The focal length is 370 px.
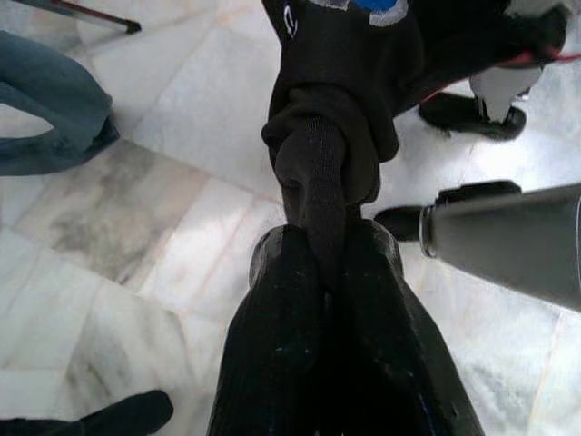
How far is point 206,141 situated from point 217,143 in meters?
0.025

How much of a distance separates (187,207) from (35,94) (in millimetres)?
316

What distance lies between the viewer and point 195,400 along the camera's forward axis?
0.694 metres

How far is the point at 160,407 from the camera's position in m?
0.645

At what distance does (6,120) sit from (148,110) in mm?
366

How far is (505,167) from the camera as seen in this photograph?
2.184 ft

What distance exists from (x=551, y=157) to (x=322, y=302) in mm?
769

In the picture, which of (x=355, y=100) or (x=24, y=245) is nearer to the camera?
(x=355, y=100)

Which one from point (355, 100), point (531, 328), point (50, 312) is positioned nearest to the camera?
point (355, 100)

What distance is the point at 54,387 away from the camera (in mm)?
742

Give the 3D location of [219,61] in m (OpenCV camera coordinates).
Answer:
(-0.153, -0.337, 0.774)

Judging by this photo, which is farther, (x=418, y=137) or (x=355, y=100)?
(x=418, y=137)

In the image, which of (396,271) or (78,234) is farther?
(78,234)

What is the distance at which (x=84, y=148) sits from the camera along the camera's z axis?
2.266 feet

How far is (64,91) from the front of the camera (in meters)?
0.553

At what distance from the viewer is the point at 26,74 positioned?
1.597ft

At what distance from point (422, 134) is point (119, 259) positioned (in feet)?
2.157

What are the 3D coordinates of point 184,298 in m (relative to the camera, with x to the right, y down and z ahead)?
(-0.211, 0.158, 0.723)

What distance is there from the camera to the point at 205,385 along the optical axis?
69.6cm

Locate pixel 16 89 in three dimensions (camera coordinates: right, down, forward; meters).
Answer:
(-0.367, -0.174, 0.484)

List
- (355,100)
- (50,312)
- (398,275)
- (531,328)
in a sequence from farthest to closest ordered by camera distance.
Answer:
(50,312) > (531,328) > (355,100) > (398,275)

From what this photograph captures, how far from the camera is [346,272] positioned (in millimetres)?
66
